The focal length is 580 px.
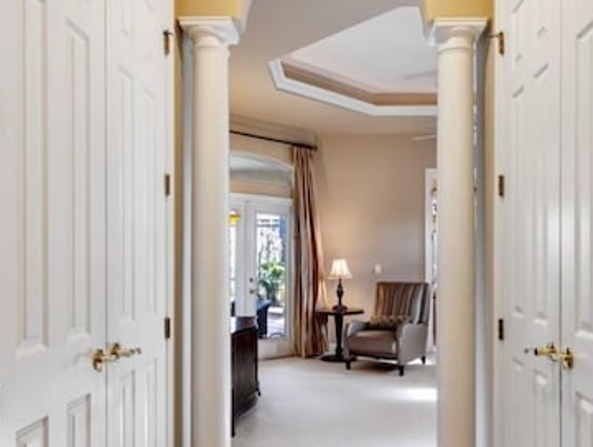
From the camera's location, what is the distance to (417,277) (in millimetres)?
7739

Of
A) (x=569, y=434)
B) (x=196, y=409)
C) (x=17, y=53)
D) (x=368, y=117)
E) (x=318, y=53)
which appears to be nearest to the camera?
(x=17, y=53)

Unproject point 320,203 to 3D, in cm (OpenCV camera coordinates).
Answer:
(34, -26, 795)

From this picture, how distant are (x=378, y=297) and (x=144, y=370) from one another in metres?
5.13

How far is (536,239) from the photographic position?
212 centimetres

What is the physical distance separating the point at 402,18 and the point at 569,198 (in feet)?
11.6

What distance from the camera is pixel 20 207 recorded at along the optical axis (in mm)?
1426

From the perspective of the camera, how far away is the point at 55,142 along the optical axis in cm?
161

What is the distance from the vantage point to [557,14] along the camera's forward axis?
196 centimetres

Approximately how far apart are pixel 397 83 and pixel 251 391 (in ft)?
13.3

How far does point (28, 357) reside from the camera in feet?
4.68

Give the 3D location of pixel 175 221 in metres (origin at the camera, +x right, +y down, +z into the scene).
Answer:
(-0.55, 0.00, 2.71)

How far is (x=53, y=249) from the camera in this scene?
1.58 metres

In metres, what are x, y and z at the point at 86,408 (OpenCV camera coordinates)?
(-0.63, 0.56, 1.76)

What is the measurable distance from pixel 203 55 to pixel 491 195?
4.95 ft

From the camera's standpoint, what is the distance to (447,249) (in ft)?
8.90

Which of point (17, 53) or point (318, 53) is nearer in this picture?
point (17, 53)

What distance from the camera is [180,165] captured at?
9.25 ft

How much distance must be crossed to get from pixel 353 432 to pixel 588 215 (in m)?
2.90

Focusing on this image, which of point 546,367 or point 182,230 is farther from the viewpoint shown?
point 182,230

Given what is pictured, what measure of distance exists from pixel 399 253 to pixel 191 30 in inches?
216

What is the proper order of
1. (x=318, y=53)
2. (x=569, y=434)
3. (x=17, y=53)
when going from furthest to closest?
(x=318, y=53) → (x=569, y=434) → (x=17, y=53)

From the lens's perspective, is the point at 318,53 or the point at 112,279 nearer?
the point at 112,279
